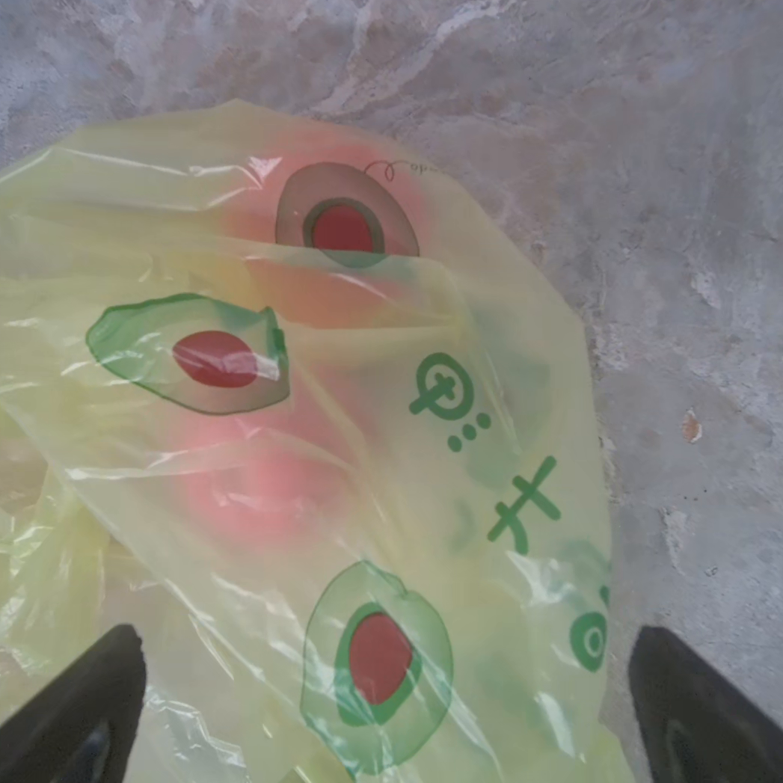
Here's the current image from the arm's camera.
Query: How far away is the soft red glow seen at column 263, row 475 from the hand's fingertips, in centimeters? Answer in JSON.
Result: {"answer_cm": 4.7}
